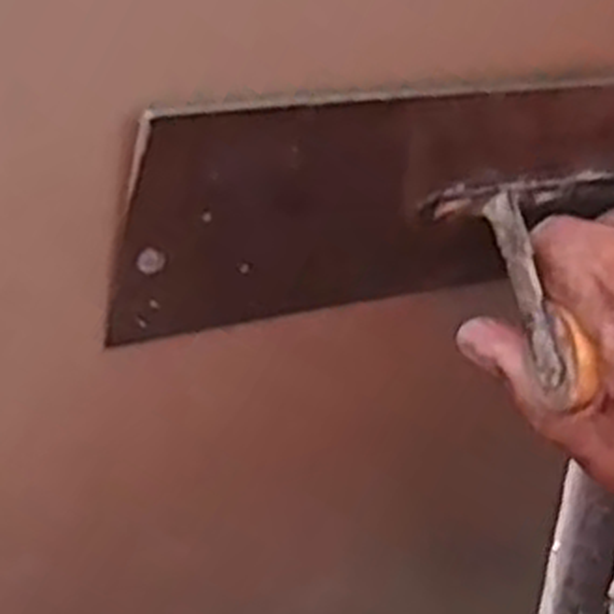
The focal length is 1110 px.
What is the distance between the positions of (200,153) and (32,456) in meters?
0.143

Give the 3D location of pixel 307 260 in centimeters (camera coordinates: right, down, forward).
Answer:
(0.0, -1.3, 32.5)

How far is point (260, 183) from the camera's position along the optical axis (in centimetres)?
28.3

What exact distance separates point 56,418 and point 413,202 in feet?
0.423

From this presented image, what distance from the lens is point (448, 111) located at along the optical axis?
0.281m

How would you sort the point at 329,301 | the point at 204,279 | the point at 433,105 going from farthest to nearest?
the point at 329,301
the point at 204,279
the point at 433,105

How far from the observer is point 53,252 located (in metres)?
0.279

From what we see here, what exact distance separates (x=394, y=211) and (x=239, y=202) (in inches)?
1.90

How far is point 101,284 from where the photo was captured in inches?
11.69

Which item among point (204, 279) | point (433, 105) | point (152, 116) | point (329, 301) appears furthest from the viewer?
point (329, 301)

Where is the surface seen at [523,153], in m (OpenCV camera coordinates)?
(0.061, -0.043, 0.308)

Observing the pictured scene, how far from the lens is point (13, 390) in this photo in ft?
1.066

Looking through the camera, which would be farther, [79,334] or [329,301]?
[329,301]

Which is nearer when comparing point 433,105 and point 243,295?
point 433,105

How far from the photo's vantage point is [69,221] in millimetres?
274

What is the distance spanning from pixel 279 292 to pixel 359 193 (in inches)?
1.82

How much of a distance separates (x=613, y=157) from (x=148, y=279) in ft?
0.459

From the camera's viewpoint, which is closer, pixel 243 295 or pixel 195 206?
pixel 195 206

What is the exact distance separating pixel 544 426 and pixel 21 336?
14.8cm

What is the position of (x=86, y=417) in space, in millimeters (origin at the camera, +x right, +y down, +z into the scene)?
(-68, 34, 356)

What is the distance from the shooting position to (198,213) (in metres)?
0.285

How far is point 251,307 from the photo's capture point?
1.097 feet

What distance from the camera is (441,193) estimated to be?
313 mm
